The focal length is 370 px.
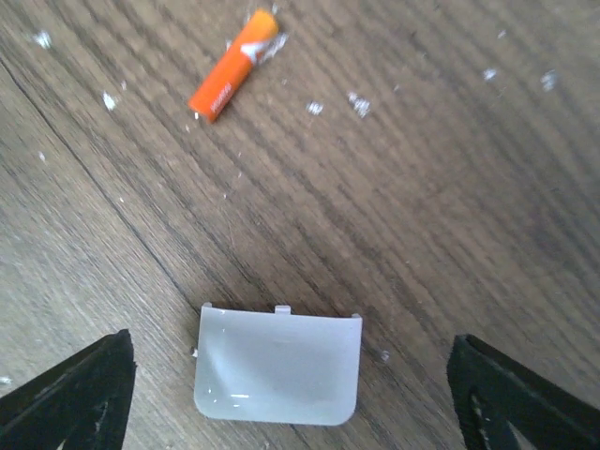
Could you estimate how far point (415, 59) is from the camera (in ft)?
0.45

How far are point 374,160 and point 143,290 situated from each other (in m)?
0.09

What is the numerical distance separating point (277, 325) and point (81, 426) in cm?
5.7

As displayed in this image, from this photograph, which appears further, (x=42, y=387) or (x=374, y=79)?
(x=374, y=79)

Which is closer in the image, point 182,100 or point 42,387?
point 42,387

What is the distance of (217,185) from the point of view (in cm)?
13.1

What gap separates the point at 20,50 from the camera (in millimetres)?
130

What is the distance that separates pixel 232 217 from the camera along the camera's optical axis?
0.427 ft

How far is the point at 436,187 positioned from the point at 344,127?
41mm

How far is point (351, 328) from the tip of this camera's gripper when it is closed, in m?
0.03

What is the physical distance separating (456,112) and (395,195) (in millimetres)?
40

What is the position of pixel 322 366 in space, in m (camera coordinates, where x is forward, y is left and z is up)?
(0.118, -0.008, -0.046)

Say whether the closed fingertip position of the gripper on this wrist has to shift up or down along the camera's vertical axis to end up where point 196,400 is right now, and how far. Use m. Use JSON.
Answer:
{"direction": "down", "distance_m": 0.022}

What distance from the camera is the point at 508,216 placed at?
136mm

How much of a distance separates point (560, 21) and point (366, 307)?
0.14 metres

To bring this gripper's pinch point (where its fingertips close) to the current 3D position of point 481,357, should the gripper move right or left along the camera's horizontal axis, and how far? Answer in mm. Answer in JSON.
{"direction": "right", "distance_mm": 40}

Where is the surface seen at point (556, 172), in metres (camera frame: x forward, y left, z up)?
(0.138, -0.098, 0.020)

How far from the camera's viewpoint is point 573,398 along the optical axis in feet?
0.20

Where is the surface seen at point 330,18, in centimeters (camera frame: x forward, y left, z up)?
(13.7, -1.2, 7.8)

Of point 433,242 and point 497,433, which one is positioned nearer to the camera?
point 497,433

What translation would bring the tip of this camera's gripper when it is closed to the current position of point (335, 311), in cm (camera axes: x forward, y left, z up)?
(3.5, -1.2, 0.4)

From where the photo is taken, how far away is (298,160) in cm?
13.3

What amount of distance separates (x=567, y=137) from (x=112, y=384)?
0.17 m

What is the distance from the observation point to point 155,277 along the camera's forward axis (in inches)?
5.01

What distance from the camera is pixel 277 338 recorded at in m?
0.12
